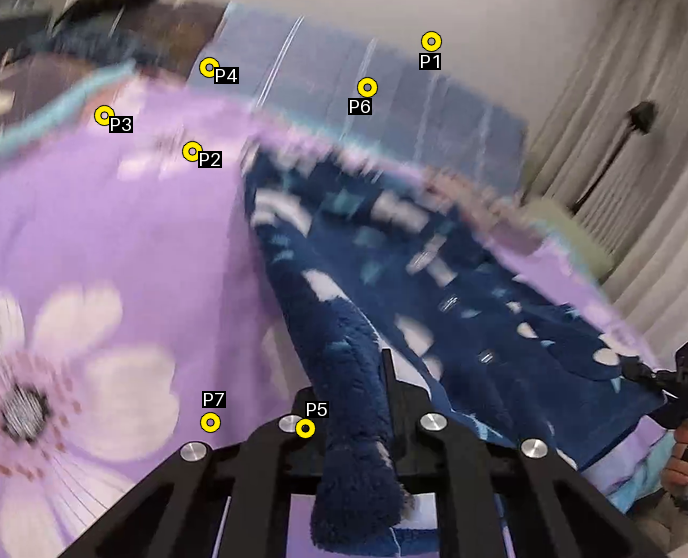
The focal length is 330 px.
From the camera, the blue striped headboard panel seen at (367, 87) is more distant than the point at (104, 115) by 61.6 cm.
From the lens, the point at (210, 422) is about 17.4 cm away.
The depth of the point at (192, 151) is 47.1 cm.
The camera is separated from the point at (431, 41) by 114.5 cm.
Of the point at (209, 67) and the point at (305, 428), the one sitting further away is the point at (209, 67).
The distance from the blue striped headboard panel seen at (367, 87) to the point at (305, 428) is 124.0 cm.
